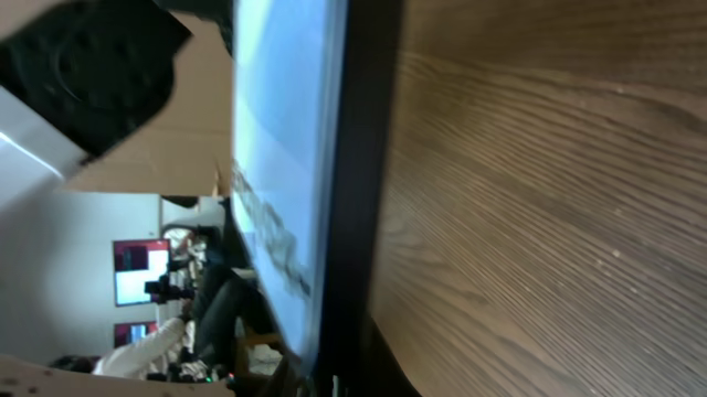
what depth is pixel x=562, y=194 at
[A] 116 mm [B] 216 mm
[B] 216 mm
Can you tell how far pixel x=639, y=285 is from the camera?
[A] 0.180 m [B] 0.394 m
[A] 0.180 m
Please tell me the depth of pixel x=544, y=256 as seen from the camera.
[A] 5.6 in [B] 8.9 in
[B] 8.9 in
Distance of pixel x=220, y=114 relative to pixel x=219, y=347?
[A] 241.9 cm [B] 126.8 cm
[B] 126.8 cm
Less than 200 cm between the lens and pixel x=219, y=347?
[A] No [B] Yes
[B] Yes
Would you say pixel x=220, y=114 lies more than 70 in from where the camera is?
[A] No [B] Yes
[A] No
